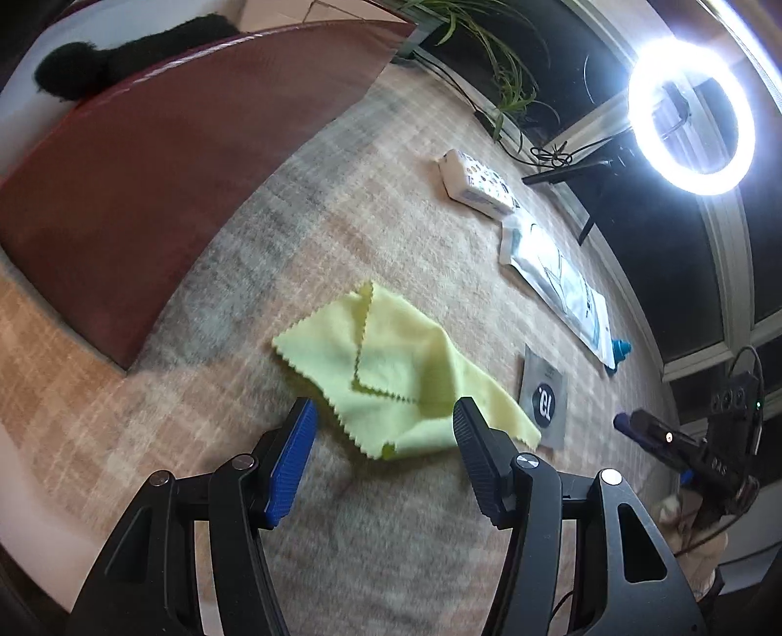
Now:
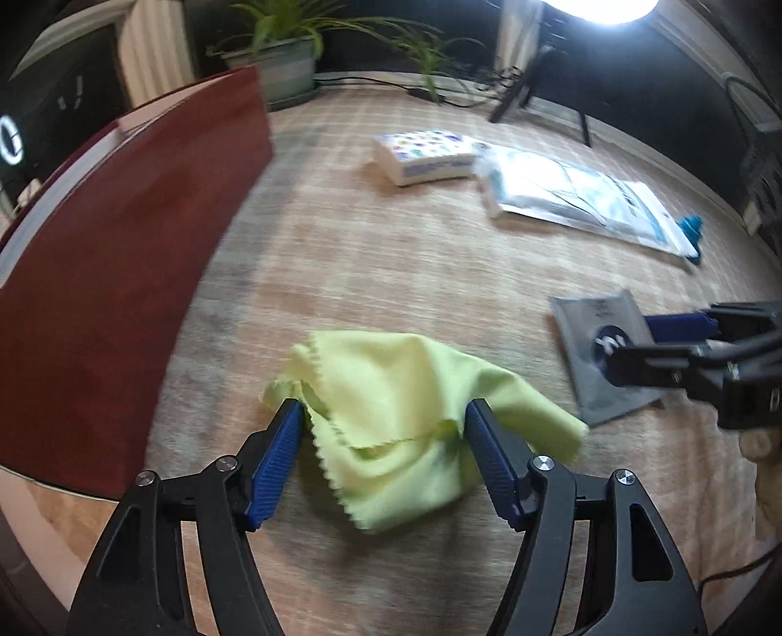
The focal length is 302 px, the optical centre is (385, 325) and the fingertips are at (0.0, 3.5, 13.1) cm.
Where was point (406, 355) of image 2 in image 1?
[430, 338]
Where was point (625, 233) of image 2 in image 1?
[574, 325]
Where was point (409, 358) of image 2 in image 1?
[432, 341]
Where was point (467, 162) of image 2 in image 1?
[503, 211]
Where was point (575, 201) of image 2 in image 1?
[555, 284]
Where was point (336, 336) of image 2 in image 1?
[392, 295]
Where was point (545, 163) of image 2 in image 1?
[550, 244]
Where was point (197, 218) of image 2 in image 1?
[290, 112]
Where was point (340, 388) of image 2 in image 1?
[377, 337]
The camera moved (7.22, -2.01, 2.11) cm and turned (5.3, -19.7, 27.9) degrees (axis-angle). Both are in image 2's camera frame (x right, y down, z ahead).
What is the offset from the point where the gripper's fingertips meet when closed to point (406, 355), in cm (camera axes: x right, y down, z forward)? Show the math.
Match in image 1: (430, 338)
Lens distortion: small
Without the rotation = (430, 338) rotated by (-5.3, 19.7, -27.9) degrees = (551, 316)
Parallax in x = 551 - 406 = 145 px
Pixels from centre = 551 - 385 = 166 px
Depth = (focal length * move right - pixels from centre * move ahead) / parallax = (302 * 7.22 - 166 * 2.11) / 145 = (2180.44 - 350.26) / 145 = 1830.18 / 145 = 12.6 cm
Right of the camera = (x - centre x) * depth / focal length = (406 - 385) * 12.6 / 302 = 0.9 cm
Down from the camera = (y - centre y) * depth / focal length = (355 - 325) * 12.6 / 302 = 1.3 cm
From the fingertips = (right, down, depth) - fingertips = (0.9, 1.3, 12.6) - (0.0, 3.5, 13.1) = (0.9, -2.2, -0.5) cm
Between the fingers? no
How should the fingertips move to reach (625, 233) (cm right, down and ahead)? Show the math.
Match in image 1: (574, 325)
Lens distortion: too large to triangulate
Depth by eye ≈ 19.2 cm
Right of the camera ≈ 21.0 cm
Down from the camera ≈ -8.1 cm
From the fingertips = (right, down, depth) - fingertips = (21.0, -8.1, 19.2) - (0.0, 3.5, 13.1) = (21.0, -11.6, 6.1) cm
Between the fingers? no
